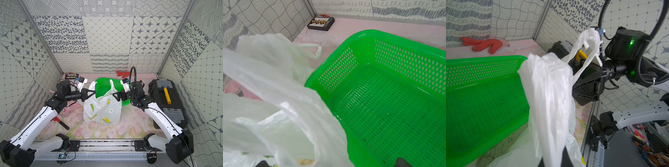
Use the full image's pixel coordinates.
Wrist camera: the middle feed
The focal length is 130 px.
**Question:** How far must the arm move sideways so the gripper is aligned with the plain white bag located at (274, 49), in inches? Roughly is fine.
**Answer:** left: 5 in

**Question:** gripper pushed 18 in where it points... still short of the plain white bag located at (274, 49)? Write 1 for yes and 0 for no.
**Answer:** 0

